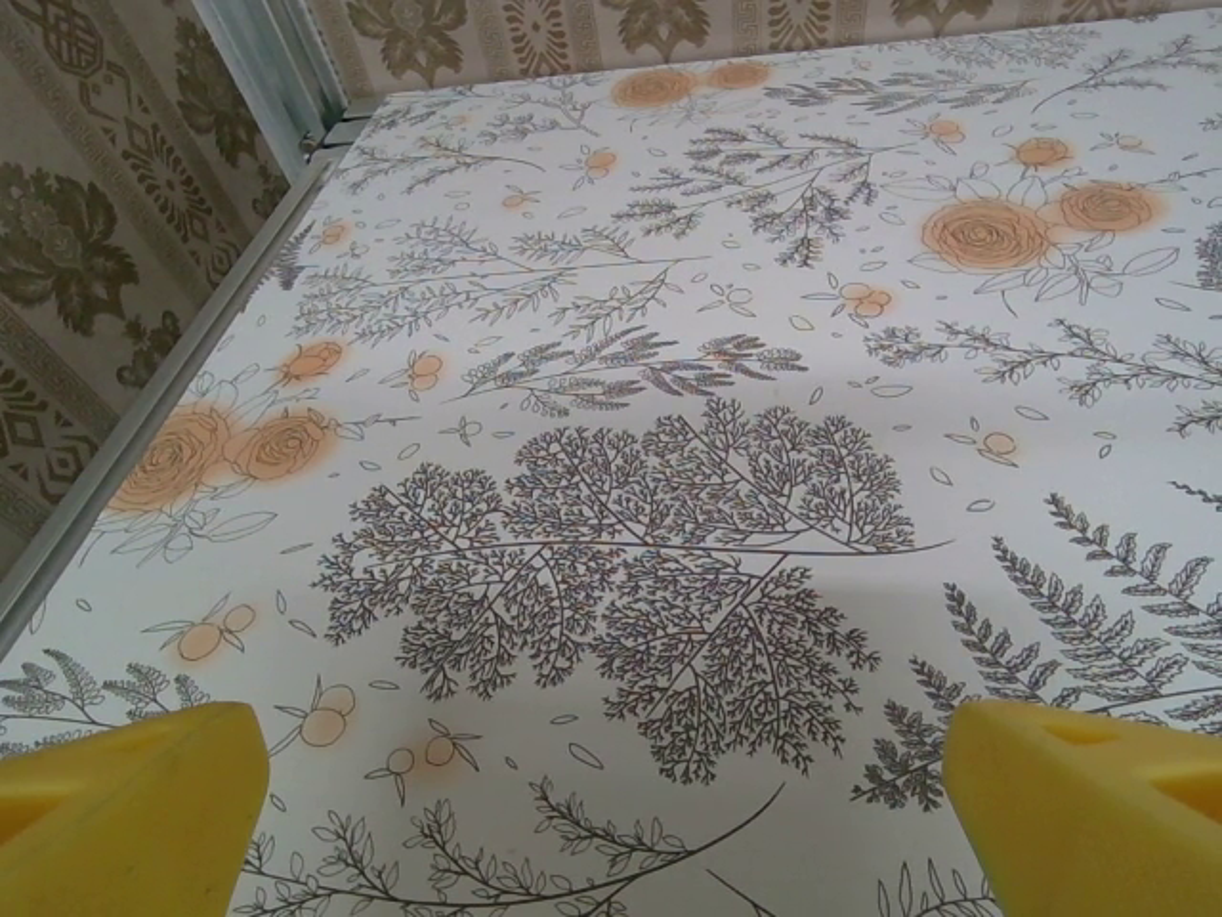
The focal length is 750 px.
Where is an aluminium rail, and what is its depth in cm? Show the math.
Pixel: (268, 86)
Edge pixels: (240, 90), (323, 46)
Apparent size = √((323 - 240)² + (90 - 46)²) = 94 px
True size ≈ 5.3 cm
Depth = focal length · true size / apparent size = 750 · 5.3 / 94 = 42.3 cm
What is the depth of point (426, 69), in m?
0.431
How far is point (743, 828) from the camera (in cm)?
14.6
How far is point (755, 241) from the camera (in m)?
0.267
